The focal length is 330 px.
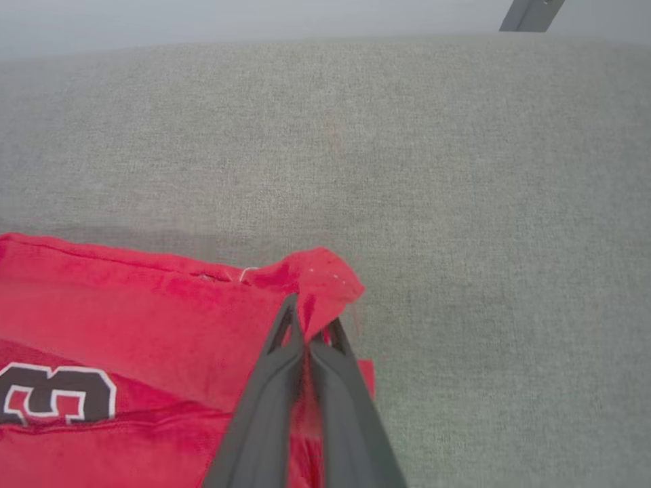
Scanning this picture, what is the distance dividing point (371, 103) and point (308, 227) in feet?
0.366

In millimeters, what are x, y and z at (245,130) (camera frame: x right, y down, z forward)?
(-59, -83, 241)

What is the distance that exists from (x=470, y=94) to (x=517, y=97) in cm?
3.5

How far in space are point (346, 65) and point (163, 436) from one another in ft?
0.922

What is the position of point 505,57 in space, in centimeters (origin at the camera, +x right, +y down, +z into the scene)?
(14.5, -15.0, 27.4)

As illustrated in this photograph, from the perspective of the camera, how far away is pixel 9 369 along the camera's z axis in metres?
0.175

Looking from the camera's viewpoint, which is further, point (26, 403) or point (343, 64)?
point (343, 64)

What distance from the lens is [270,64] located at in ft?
0.878

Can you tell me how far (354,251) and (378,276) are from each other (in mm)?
21

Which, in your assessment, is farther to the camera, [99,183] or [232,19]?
[232,19]

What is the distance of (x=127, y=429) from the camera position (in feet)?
0.543

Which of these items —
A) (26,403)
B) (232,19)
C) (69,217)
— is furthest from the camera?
(232,19)

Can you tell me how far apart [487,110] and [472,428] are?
0.698ft

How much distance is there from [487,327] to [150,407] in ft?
0.627

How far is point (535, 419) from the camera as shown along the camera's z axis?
0.183 meters

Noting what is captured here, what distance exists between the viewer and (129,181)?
224 mm

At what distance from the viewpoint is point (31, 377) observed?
173 mm

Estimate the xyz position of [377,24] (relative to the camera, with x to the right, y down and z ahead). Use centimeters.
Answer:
(6.6, -28.3, 42.9)

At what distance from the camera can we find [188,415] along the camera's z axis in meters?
0.168

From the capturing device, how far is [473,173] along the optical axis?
232mm

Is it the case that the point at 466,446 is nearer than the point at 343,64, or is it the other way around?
the point at 466,446

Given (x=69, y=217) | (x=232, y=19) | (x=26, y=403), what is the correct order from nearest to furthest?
(x=26, y=403) < (x=69, y=217) < (x=232, y=19)

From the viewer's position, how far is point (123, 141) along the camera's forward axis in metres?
0.237
